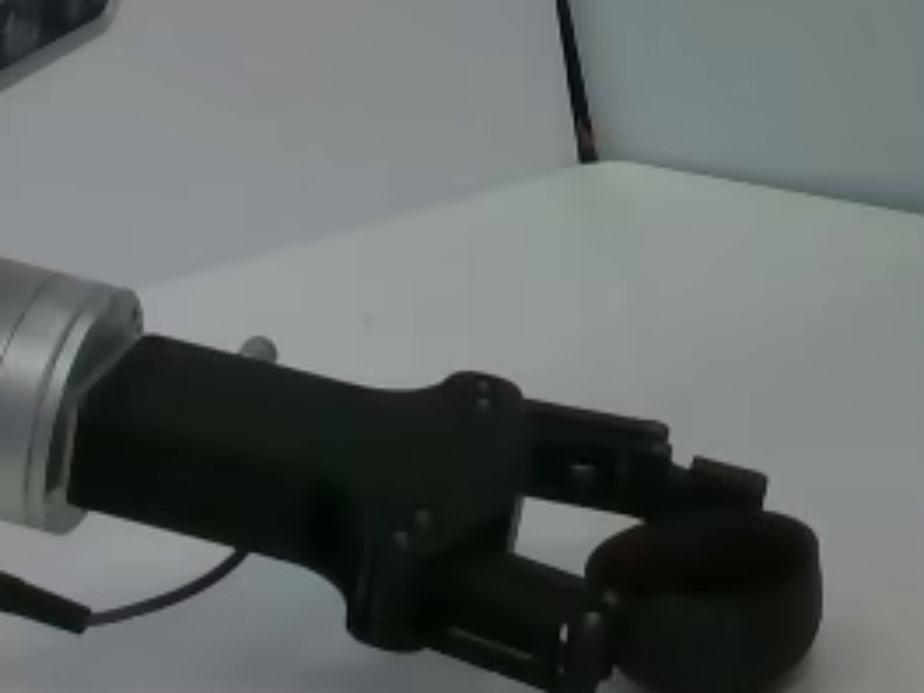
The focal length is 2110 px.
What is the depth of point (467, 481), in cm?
44.8
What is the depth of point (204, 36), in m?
0.912
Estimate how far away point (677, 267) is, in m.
0.813
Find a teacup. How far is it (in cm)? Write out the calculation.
Location: (722, 610)
Opposite edges: (613, 622), (821, 595)
Size in the image = √((821 − 613)² + (622 − 595)²) = 210 px
Physical size ≈ 4.6 cm
Distance from the camera = focal length × physical size / size in the image = 2110 × 4.6 / 210 = 46.2 cm
